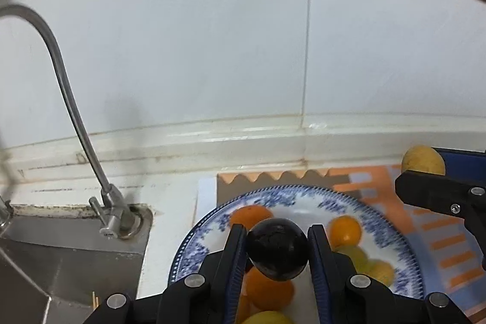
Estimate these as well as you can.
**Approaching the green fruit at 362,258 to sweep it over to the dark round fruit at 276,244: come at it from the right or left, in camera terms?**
right

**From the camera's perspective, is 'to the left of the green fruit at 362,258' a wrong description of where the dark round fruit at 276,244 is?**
no

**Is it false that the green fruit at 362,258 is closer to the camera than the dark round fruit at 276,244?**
yes

